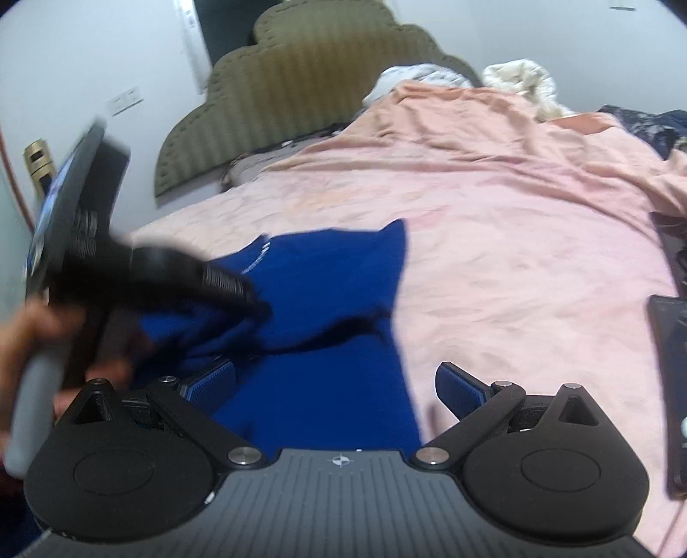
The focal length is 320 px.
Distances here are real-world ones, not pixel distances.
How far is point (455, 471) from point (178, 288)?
13.5cm

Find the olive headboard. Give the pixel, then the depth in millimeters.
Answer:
[301,95], 1392 millimeters

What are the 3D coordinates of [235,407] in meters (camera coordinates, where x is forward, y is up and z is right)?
(0.196, -0.079, -0.070)

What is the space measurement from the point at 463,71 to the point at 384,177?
1.86m

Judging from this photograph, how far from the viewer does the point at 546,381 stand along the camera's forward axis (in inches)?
6.12

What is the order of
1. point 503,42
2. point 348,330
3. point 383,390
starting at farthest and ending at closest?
point 503,42, point 348,330, point 383,390

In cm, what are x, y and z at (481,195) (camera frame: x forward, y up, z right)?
(35.7, 11.6, 17.5)

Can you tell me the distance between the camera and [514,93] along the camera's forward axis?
550 millimetres

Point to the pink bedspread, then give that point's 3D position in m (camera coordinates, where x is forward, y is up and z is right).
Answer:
(494, 241), at (0.280, 0.046, 0.148)

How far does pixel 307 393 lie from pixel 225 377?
9.3 cm

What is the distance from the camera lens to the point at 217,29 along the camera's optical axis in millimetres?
1138

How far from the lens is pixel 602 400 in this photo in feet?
0.43

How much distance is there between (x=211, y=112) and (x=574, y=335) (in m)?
1.59

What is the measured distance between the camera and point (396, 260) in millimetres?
282

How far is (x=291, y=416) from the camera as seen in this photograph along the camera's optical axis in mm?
183

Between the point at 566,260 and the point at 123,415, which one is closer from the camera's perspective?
the point at 123,415

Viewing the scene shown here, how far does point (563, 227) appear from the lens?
27.0 cm

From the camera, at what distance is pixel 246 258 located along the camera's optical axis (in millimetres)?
381

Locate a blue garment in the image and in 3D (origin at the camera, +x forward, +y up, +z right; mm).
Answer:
[326, 301], at (258, -10, -10)

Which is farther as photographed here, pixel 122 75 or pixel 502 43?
pixel 502 43
